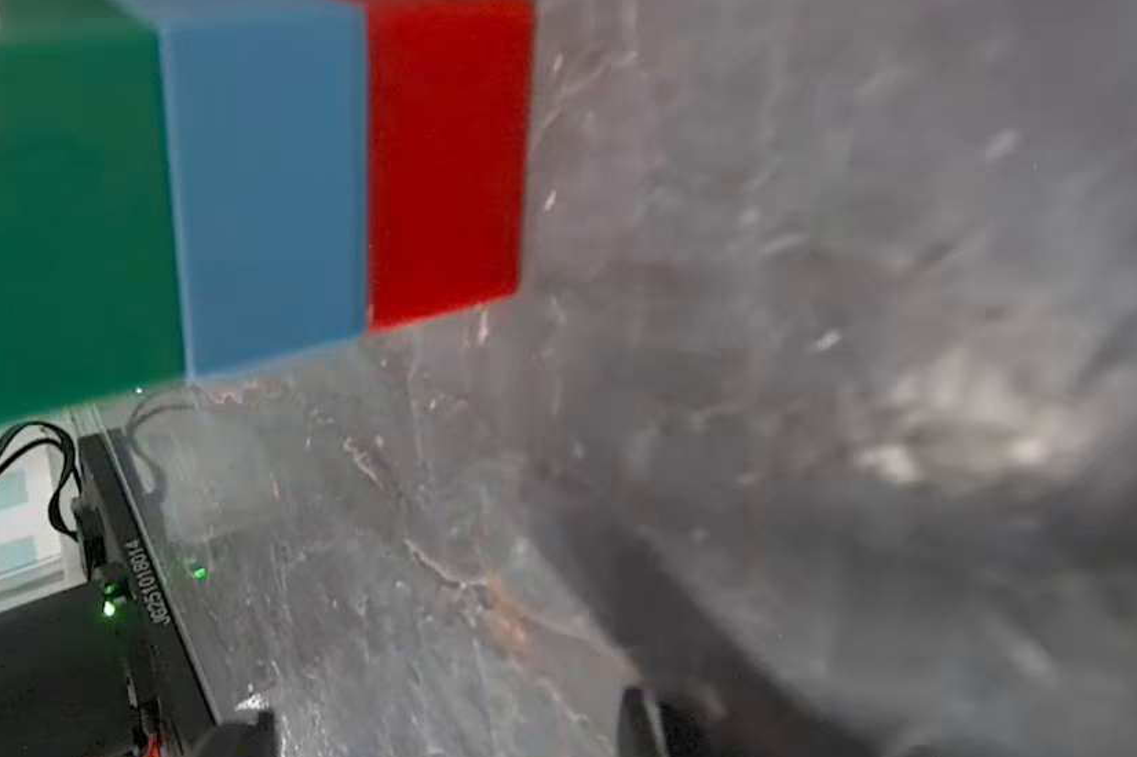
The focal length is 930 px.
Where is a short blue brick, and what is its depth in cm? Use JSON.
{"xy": [259, 43], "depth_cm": 7.7}
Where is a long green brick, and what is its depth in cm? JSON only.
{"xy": [30, 72], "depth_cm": 6.9}
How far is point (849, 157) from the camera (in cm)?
6.3
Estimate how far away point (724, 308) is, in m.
0.076
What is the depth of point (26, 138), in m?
0.071
